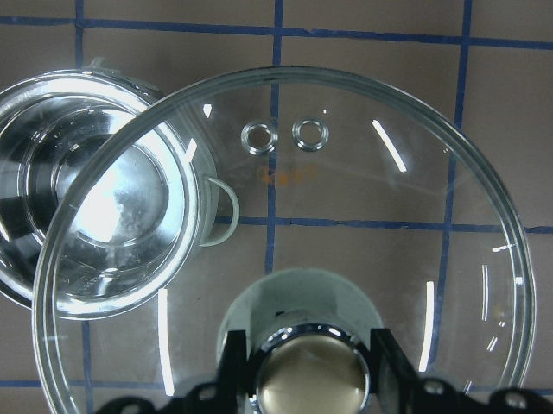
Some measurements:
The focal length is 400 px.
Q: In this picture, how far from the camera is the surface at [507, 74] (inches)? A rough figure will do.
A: 20 inches.
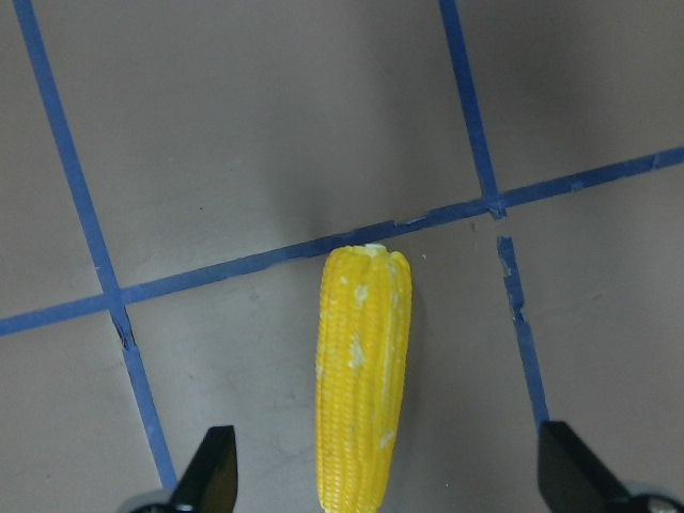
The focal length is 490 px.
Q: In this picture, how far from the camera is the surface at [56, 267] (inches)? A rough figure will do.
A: 12 inches.
